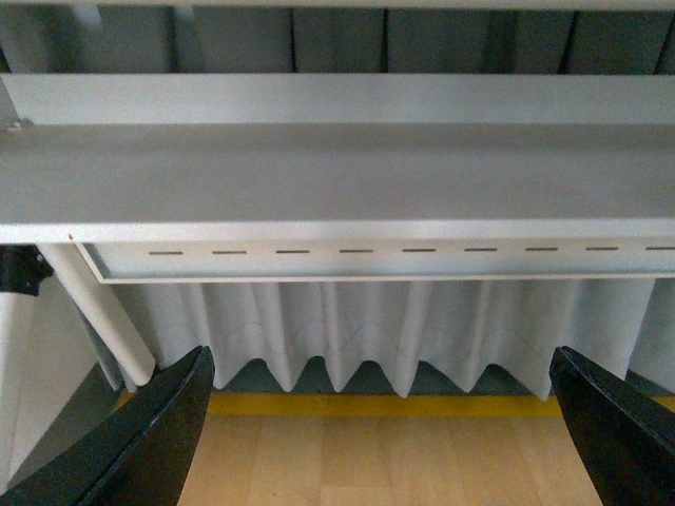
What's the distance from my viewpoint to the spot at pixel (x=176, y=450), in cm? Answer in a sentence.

The distance between the lens and the spot at pixel (x=176, y=450) is 8.2 cm.

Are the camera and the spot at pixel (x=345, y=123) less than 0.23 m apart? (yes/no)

no

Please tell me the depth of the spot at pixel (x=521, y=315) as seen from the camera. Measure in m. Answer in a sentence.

In this image, the depth of the spot at pixel (x=521, y=315) is roughly 0.765 m.

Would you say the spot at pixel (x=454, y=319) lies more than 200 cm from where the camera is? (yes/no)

no

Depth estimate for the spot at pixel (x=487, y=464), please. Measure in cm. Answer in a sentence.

The distance from the camera to the spot at pixel (x=487, y=464) is 72.0 cm.

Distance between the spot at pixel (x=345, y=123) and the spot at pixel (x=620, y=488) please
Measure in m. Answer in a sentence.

The spot at pixel (x=345, y=123) and the spot at pixel (x=620, y=488) sit about 0.534 m from each other.

